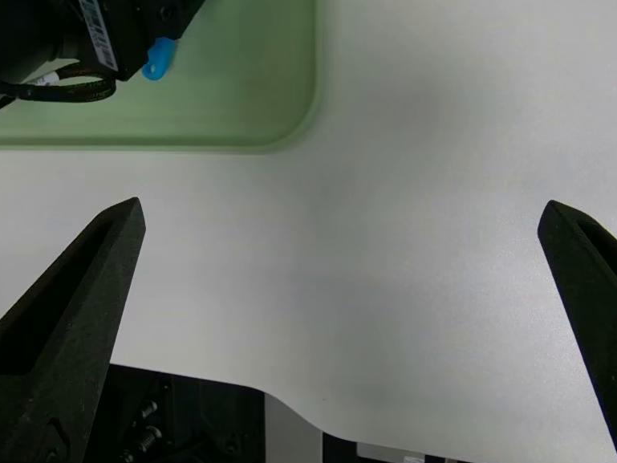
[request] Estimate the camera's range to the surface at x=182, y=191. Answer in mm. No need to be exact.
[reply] It's about 301 millimeters away.
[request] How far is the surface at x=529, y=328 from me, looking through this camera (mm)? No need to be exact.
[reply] About 260 millimeters from the camera.
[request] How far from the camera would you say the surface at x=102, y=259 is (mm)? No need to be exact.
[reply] I'd estimate 98 millimeters.
